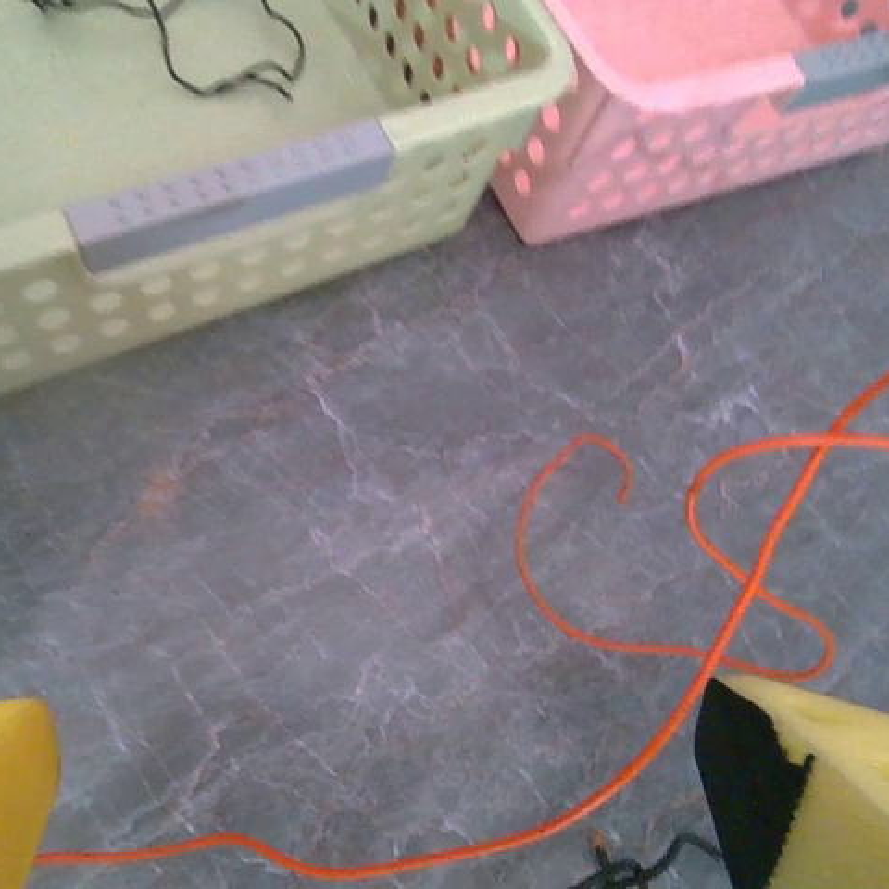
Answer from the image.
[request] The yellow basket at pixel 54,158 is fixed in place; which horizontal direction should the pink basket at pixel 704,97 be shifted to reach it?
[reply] left
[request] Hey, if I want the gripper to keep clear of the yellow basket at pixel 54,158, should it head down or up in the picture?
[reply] down
